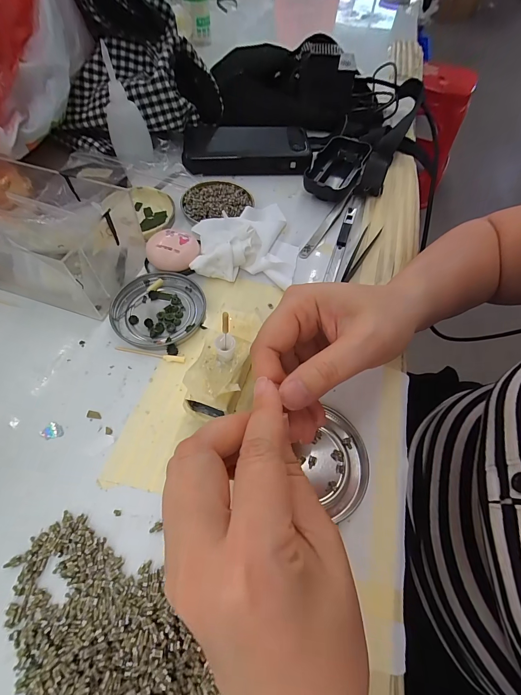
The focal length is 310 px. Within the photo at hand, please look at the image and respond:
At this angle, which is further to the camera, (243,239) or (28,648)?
(243,239)

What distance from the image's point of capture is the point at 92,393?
0.777 feet

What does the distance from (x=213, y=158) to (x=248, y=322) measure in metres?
0.25

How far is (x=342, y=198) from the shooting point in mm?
351

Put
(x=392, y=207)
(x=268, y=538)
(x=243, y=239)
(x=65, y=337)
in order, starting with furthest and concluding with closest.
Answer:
1. (x=392, y=207)
2. (x=243, y=239)
3. (x=65, y=337)
4. (x=268, y=538)

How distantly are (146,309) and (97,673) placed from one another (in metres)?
0.23

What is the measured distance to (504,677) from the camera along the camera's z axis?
0.756 feet

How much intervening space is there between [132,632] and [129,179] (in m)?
0.41

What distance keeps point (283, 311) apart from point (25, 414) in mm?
201

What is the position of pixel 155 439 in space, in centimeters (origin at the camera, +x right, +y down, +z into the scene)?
(-7.5, 6.5, 22.1)

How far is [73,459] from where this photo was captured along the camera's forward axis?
8.37 inches

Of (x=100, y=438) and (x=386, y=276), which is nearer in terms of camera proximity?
(x=100, y=438)

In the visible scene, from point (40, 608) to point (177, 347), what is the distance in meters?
0.18

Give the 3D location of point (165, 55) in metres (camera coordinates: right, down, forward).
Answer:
(-0.104, -0.320, 0.340)

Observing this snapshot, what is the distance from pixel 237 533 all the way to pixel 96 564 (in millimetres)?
136

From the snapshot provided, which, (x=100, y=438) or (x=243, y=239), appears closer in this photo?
(x=100, y=438)

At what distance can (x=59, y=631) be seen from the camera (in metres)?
0.16

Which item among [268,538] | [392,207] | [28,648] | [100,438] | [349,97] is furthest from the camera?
[349,97]

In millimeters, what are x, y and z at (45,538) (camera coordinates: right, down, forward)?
(-128, 114, 185)

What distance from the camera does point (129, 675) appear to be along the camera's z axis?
155 millimetres

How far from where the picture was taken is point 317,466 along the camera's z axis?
0.716ft

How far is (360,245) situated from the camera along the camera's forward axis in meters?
0.32

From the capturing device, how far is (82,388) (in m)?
0.24
